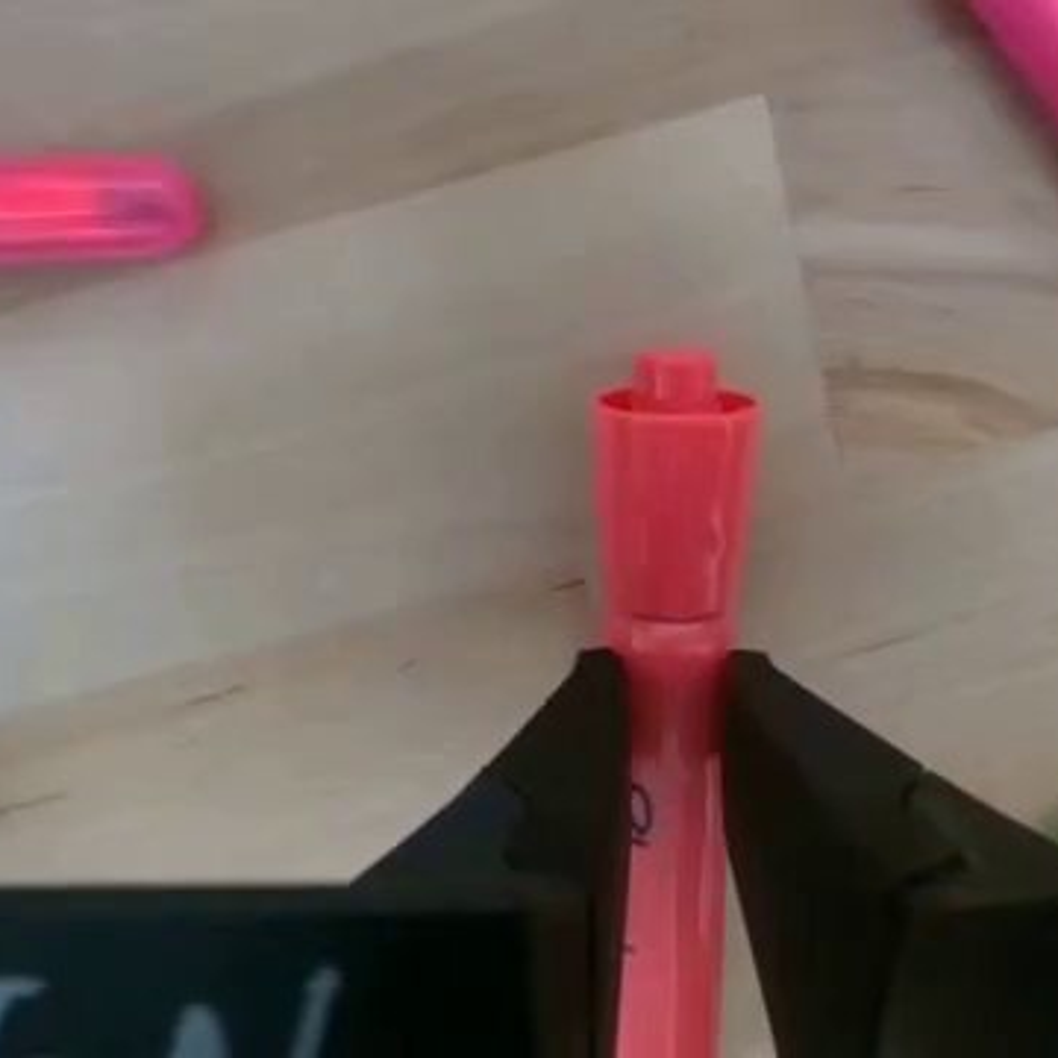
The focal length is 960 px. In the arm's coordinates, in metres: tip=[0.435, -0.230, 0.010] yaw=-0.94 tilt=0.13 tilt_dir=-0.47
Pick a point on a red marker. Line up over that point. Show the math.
Red marker: at (671, 530)
Where the gripper would land: (681, 703)
Gap right in the image ≈ -0.003 m
Gap up in the image ≈ 0.023 m
Image right, in the arm's axes = (cos(yaw), sin(yaw)) = (cos(-0.94), sin(-0.94)) = (0.590, -0.808)
Image up, in the arm's axes = (-sin(yaw), cos(yaw)) = (0.808, 0.590)
Move = gap right * image right + gap up * image up = -0.003 * (0.590, -0.808) + 0.023 * (0.808, 0.590) = (0.017, 0.016) m
Goal = tip + move = (0.435, -0.230) + (0.017, 0.016) = (0.452, -0.214) m
Length of the move = sqrt(0.017^2 + 0.016^2) = 0.023 m
Lined up before moving (within 0.02 m)? 0.023 >= 0.02, so no
